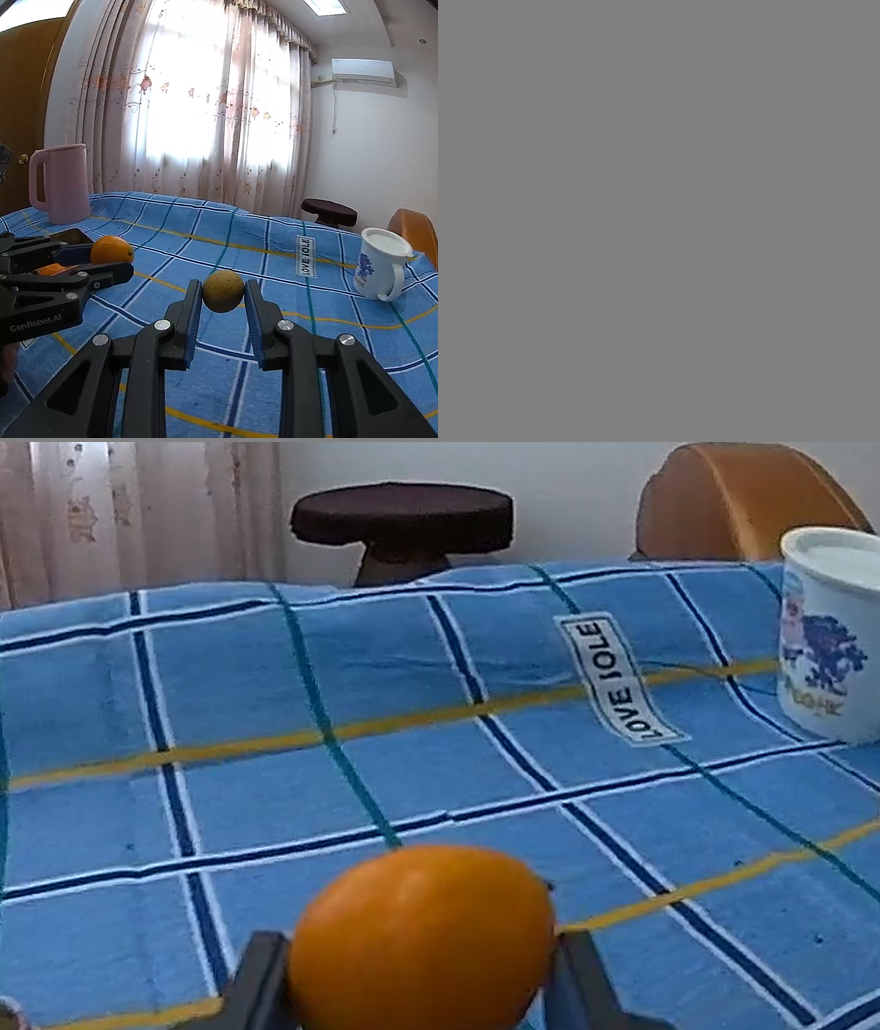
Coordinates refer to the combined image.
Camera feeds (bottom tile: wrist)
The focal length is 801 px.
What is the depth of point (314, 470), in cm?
247.1
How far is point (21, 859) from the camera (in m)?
0.289
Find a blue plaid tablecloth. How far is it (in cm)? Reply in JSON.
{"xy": [130, 828], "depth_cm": 31.2}
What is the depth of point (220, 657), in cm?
37.8
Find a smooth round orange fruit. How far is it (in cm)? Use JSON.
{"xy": [424, 967], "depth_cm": 9.9}
